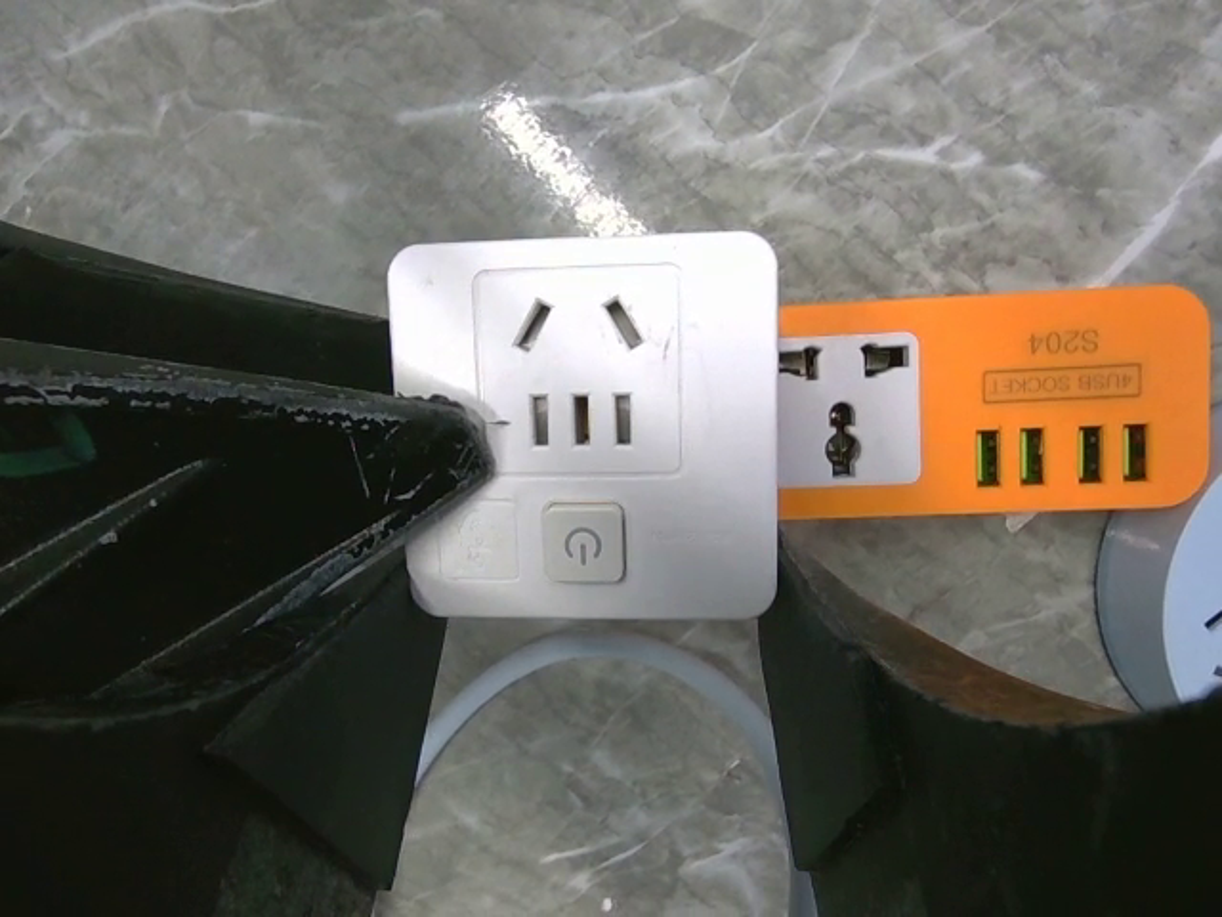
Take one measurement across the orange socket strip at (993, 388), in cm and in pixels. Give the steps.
Physical span: about 4.8 cm
Opposite edges: (990, 296), (997, 511)
Span in pixels = sqrt((997 - 990)^2 + (511 - 296)^2) = 215 px
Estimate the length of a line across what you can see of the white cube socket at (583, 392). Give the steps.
Physical span: about 5.7 cm
Opposite edges: (583, 239), (583, 618)
Span in pixels = 618 - 239 = 379 px
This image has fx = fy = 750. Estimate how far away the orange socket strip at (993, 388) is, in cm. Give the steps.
Depth = focal length * physical span / span in pixels = 750 * 4.8 / 215 = 16.7 cm
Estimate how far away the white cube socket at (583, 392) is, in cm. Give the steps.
Depth = focal length * physical span / span in pixels = 750 * 5.7 / 379 = 11.3 cm
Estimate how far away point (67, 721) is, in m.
0.053
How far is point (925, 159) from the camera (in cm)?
19.1
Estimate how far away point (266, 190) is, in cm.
21.0
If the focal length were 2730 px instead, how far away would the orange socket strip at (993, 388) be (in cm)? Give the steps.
Depth = focal length * physical span / span in pixels = 2730 * 4.8 / 215 = 60.9 cm
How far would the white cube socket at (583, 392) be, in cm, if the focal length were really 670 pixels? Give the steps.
Depth = focal length * physical span / span in pixels = 670 * 5.7 / 379 = 10.1 cm
